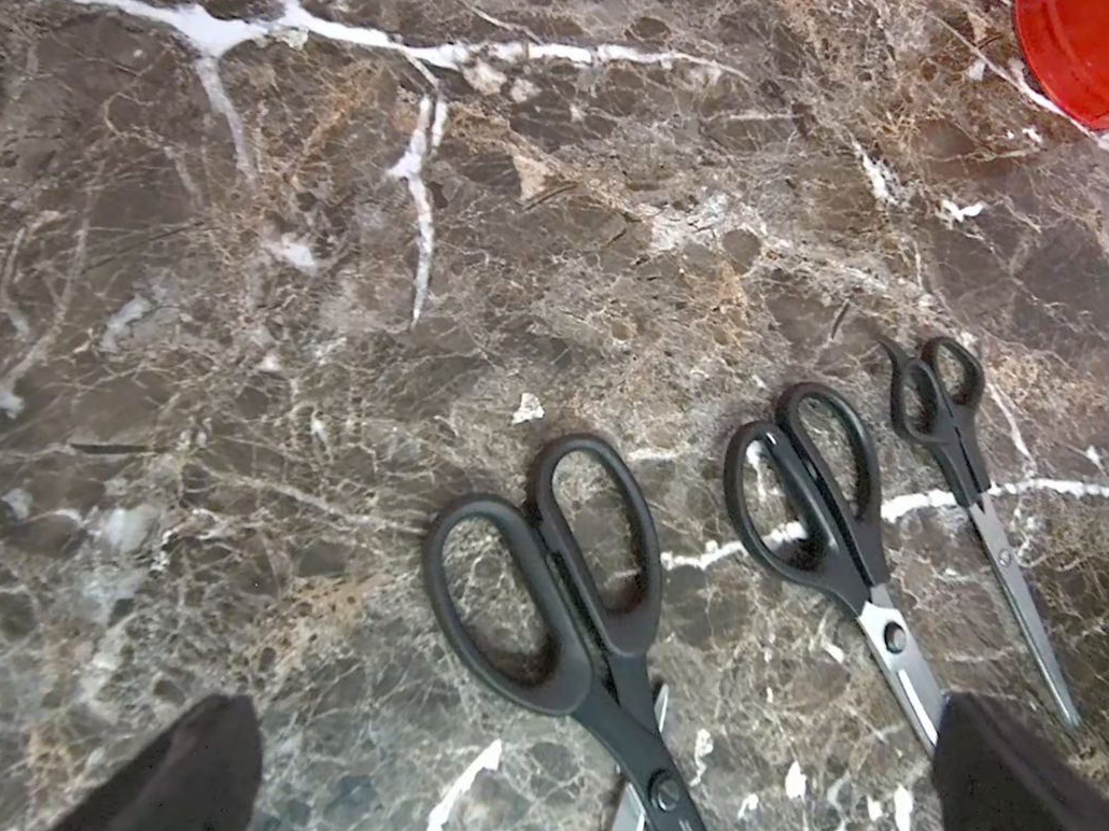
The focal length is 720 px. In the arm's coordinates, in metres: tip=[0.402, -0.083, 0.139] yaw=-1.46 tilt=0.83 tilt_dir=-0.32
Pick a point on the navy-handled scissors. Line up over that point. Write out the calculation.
Navy-handled scissors: pixel (843, 565)
Where the gripper would land: (412, 632)
Error right in the image ≈ 0.144 m
Error up in the image ≈ 0.015 m
Image right, in the arm's axes = (cos(yaw), sin(yaw)) = (cos(-1.46), sin(-1.46)) = (0.111, -0.994)
Image up, in the arm's axes = (-sin(yaw), cos(yaw)) = (0.994, 0.111)
Move = error right × image right + error up × image up = 0.144 × (0.111, -0.994) + 0.015 × (0.994, 0.111) = (0.031, -0.141) m
New position = tip + move = (0.402, -0.083) + (0.031, -0.141) = (0.433, -0.224) m
Distance to move = √(0.031² + (-0.141)²) = 0.144 m
Lined up before the move (within 0.02 m)? 0.144 ≥ 0.02, so no
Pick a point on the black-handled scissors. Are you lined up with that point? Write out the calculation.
Black-handled scissors: pixel (591, 682)
Where the gripper would land: (412, 632)
Error right in the image ≈ 0.052 m
Error up in the image ≈ -0.015 m
Image right, in the arm's axes = (cos(yaw), sin(yaw)) = (cos(-1.46), sin(-1.46)) = (0.111, -0.994)
Image up, in the arm's axes = (-sin(yaw), cos(yaw)) = (0.994, 0.111)
Move = error right × image right + error up × image up = 0.052 × (0.111, -0.994) + (-0.015) × (0.994, 0.111) = (-0.009, -0.053) m
New position = tip + move = (0.402, -0.083) + (-0.009, -0.053) = (0.393, -0.136) m
Distance to move = √((-0.009)² + (-0.053)²) = 0.054 m
Lined up (within 0.02 m)? 0.054 ≥ 0.02, so no
